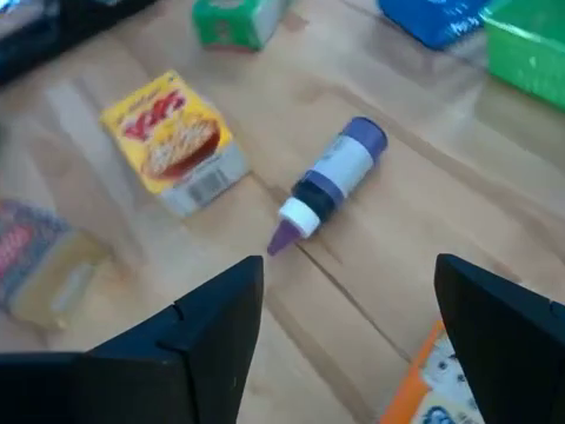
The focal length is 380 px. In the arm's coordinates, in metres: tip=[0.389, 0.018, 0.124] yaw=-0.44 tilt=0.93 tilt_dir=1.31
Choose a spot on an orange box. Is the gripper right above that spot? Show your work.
Orange box: pixel (432, 386)
Spot straight below the gripper: (395, 362)
Gap right in the image ≈ 0.018 m
Gap up in the image ≈ -0.018 m
Image right, in the arm's axes = (cos(yaw), sin(yaw)) = (cos(-0.44), sin(-0.44)) = (0.905, -0.426)
Image up, in the arm's axes = (-sin(yaw), cos(yaw)) = (0.426, 0.905)
Move = gap right × image right + gap up × image up = 0.018 × (0.905, -0.426) + (-0.018) × (0.426, 0.905) = (0.009, -0.024) m
New position = tip + move = (0.389, 0.018) + (0.009, -0.024) = (0.398, -0.006) m
Length of the move = √(0.009² + (-0.024)²) = 0.026 m
Lined up (within 0.02 m)? 0.026 ≥ 0.02, so no
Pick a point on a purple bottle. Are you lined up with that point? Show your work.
Purple bottle: pixel (332, 186)
Spot straight below the gripper: (395, 362)
Gap right in the image ≈ -0.030 m
Gap up in the image ≈ 0.108 m
Image right, in the arm's axes = (cos(yaw), sin(yaw)) = (cos(-0.44), sin(-0.44)) = (0.905, -0.426)
Image up, in the arm's axes = (-sin(yaw), cos(yaw)) = (0.426, 0.905)
Move = gap right × image right + gap up × image up = -0.030 × (0.905, -0.426) + 0.108 × (0.426, 0.905) = (0.019, 0.111) m
New position = tip + move = (0.389, 0.018) + (0.019, 0.111) = (0.408, 0.129) m
Length of the move = √(0.019² + 0.111²) = 0.113 m
Lined up (within 0.02 m)? 0.113 ≥ 0.02, so no
